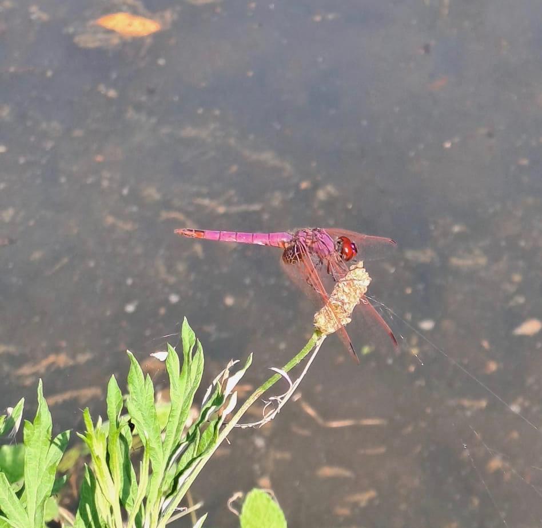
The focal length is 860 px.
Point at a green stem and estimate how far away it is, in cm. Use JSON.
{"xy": [237, 418], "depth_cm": 14.9}
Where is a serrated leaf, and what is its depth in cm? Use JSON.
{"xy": [182, 395], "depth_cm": 14.7}
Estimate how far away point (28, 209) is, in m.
0.214
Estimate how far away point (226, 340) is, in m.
0.200
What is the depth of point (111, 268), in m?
0.208
